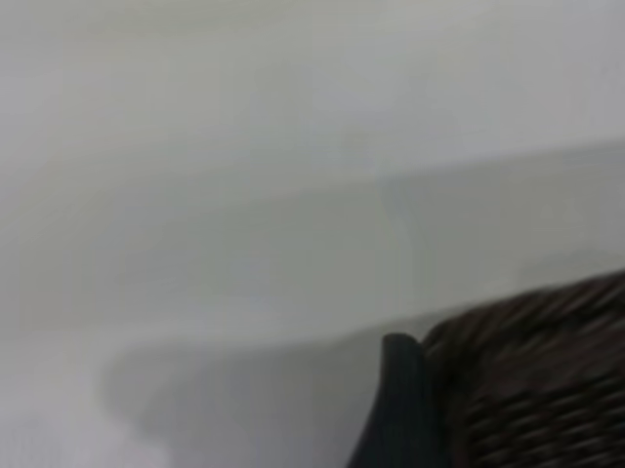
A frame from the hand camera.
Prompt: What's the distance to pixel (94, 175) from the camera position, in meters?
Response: Maybe 0.243 m.

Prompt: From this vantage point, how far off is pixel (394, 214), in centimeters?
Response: Looks like 25.7 cm.

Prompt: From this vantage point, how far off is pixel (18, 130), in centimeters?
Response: Depth: 24.1 cm.

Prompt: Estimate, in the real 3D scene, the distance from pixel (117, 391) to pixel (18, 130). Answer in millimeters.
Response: Close to 111 mm.

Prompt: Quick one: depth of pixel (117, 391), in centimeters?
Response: That's 22.8 cm.

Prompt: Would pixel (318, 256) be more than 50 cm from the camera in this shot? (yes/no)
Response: no

